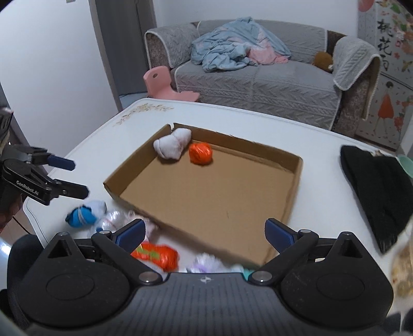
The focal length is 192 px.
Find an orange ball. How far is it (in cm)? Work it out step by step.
Pixel: (201, 153)
Edges: (188, 153), (212, 153)
Size in pixels = 212 - 188 = 24 px
True size ≈ 5.1 cm
Depth = focal length * true size / size in pixels = 192 * 5.1 / 24 = 40.8 cm
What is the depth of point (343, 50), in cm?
76.7
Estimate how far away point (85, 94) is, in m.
1.204
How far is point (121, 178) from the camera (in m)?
0.375
